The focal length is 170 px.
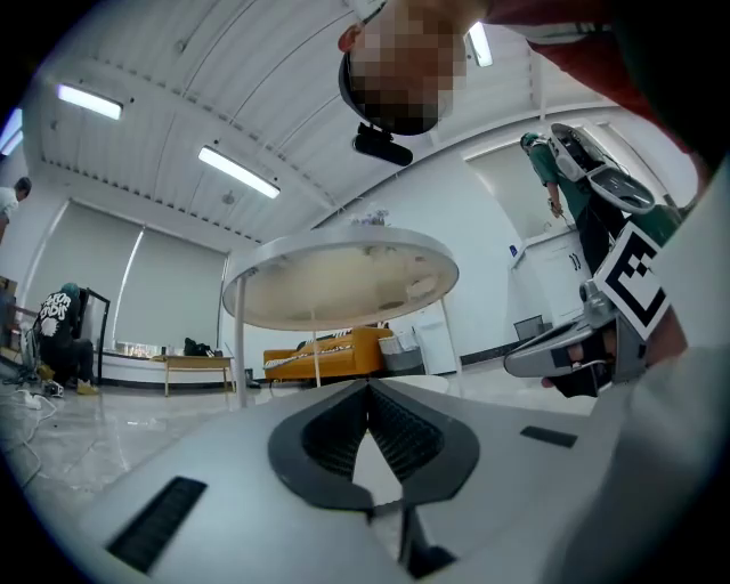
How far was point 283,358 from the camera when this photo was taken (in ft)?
7.412

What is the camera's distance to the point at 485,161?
1654 mm

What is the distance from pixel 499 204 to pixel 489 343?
1.515m

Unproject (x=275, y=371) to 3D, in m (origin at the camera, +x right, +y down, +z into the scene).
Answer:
(-1.121, 0.966, 1.909)

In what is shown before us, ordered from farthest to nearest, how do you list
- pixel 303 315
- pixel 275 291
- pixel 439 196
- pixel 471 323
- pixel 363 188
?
pixel 363 188 > pixel 439 196 > pixel 471 323 > pixel 303 315 > pixel 275 291

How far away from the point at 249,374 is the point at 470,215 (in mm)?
3811

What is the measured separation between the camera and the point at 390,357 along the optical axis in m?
1.320

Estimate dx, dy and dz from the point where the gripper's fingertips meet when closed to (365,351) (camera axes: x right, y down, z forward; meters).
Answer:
(-0.004, 0.424, 1.270)

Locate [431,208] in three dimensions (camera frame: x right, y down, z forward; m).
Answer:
(0.836, -1.085, 1.955)

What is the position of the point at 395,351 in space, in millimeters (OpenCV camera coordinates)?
(232, 447, 1283)

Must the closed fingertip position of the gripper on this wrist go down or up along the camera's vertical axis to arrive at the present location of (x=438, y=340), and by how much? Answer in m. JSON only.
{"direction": "down", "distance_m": 0.339}

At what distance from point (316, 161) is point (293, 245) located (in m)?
2.677

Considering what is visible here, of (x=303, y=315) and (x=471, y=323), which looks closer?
(x=303, y=315)

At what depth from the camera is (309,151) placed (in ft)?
6.170

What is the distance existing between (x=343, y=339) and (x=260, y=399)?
1.060 meters

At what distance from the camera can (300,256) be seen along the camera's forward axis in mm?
209

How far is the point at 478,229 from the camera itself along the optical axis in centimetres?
161.3

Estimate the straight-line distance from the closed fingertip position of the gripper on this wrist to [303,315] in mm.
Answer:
412

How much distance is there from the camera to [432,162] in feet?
6.728

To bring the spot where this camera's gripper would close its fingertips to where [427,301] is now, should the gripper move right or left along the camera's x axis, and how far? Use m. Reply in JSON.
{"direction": "right", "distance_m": 0.196}

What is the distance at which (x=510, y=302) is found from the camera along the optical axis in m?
1.338

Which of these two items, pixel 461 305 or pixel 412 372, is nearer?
pixel 412 372

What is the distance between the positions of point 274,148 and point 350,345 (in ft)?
8.714

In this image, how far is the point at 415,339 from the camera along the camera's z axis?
1.362 m

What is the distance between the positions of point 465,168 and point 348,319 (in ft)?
8.267

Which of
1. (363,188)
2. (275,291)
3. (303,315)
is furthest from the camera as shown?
(363,188)
